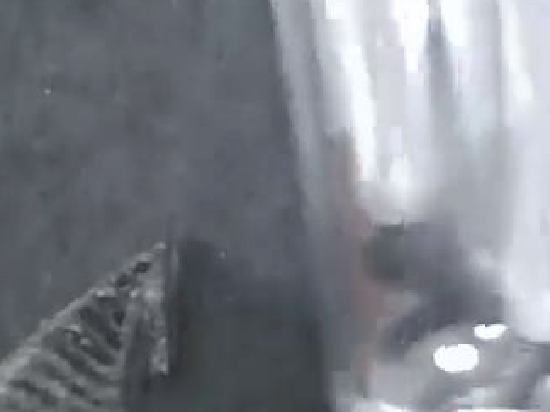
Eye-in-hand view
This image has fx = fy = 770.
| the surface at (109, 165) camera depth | 124 millimeters |
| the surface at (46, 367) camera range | 116 millimeters |
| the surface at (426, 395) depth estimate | 126 millimeters |
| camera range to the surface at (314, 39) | 132 millimeters |
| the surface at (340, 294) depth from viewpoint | 136 millimeters |
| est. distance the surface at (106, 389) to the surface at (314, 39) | 66 millimeters |
